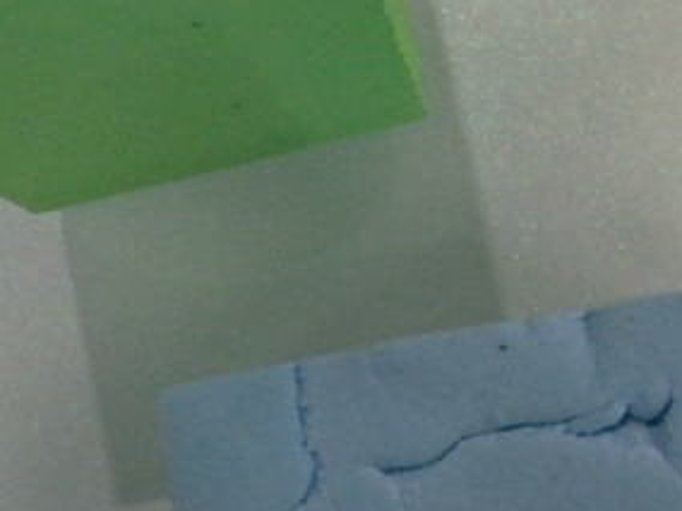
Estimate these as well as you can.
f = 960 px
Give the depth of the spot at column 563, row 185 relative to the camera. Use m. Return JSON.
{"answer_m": 0.144}

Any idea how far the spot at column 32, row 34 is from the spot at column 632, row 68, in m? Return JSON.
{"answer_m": 0.085}

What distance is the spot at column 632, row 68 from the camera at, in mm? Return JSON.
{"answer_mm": 146}

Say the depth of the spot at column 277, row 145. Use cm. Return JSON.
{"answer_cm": 14.9}

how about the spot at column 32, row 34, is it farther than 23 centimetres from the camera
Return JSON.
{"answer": false}

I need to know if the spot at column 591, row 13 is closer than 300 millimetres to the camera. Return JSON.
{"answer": true}

